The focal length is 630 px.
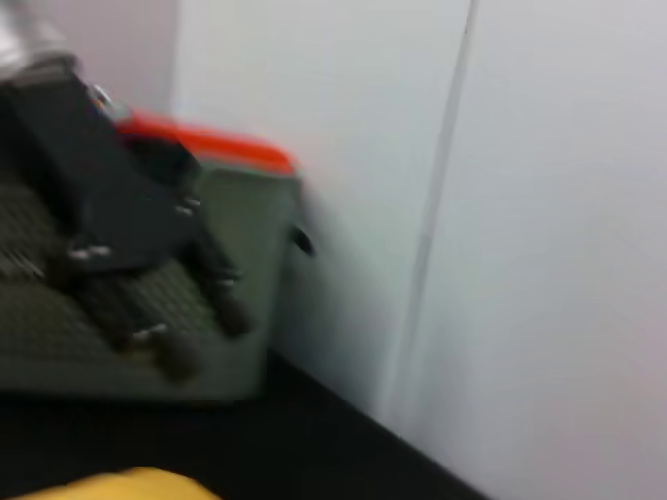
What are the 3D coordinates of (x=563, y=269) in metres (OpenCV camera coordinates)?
(0.164, 0.012, 0.466)

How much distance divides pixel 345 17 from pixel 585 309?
0.339m

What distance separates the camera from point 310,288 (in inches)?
26.12

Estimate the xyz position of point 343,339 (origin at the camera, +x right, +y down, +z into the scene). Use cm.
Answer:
(0.3, 8.7, 63.4)

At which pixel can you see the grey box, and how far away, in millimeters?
(258, 234), 481 millimeters

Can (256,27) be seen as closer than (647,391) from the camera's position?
No

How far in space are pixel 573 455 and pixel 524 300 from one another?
0.388 ft

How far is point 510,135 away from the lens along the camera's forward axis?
49.0cm

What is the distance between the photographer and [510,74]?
487 millimetres

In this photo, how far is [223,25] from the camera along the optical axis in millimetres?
701

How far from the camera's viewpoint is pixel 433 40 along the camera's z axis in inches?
20.90

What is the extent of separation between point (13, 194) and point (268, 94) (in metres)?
0.316

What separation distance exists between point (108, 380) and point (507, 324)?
310 millimetres

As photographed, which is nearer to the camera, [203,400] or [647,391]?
[647,391]

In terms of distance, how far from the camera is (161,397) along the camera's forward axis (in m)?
0.497

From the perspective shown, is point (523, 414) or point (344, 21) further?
point (344, 21)

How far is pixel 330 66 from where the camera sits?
611 mm

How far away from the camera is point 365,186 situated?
0.601m
